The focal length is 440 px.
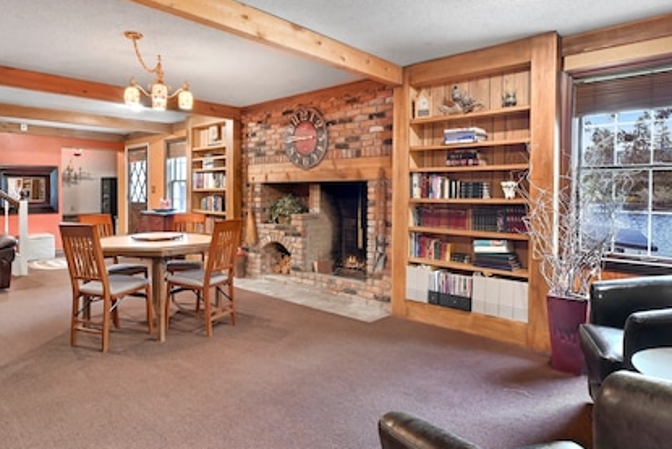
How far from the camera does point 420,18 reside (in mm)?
2896

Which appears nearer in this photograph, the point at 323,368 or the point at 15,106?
the point at 323,368

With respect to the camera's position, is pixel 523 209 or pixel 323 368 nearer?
pixel 323 368

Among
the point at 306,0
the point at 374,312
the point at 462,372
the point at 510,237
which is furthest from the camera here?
the point at 374,312

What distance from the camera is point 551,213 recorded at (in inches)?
133

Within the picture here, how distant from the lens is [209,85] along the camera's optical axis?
4.77m

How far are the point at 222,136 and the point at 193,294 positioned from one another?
8.46 ft

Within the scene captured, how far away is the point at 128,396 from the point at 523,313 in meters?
2.88

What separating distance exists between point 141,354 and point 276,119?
3.45 m

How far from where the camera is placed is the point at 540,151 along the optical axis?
11.0 feet

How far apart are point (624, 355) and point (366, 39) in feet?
8.48

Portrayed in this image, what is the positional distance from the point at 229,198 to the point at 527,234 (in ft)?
13.1

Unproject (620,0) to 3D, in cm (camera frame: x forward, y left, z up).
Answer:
(266, -174, 138)

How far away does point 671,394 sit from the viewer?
4.16ft

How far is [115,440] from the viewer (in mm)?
2135

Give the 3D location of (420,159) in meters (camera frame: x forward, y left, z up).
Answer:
(4.29, -0.82, 0.65)

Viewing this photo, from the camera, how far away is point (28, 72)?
4.11 m

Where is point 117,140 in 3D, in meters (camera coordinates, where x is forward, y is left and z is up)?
(9.08, 4.74, 1.84)

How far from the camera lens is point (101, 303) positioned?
14.7ft

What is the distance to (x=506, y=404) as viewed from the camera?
2.62m

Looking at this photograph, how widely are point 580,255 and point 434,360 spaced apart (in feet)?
4.03

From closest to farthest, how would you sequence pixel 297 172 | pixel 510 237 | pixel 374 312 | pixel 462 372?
pixel 462 372 < pixel 510 237 < pixel 374 312 < pixel 297 172

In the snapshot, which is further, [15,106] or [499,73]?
[15,106]
